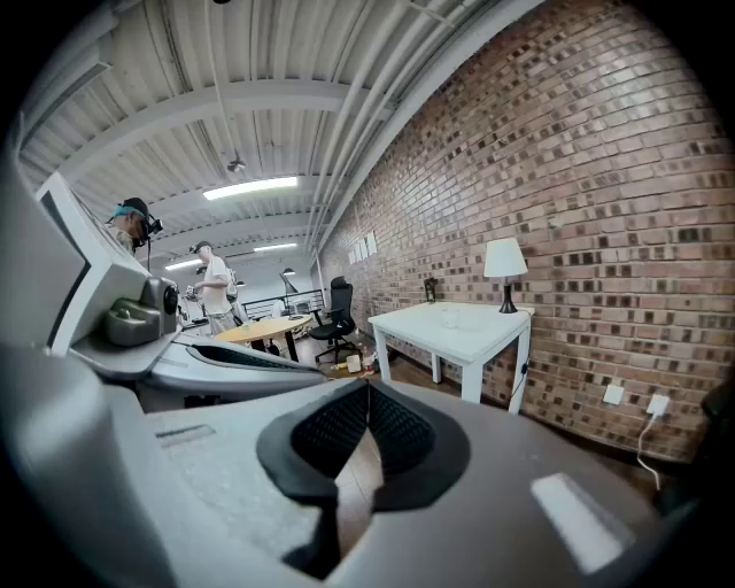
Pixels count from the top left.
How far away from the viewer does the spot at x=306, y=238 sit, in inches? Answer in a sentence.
The range from the camera to the spot at x=306, y=238 is 194.4 inches.
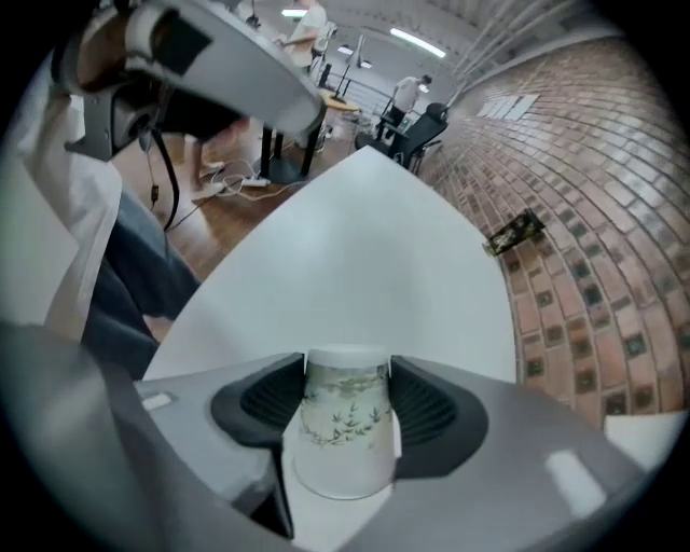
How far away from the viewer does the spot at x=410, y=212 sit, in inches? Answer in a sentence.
The range from the camera to the spot at x=410, y=212 is 13.2 inches.
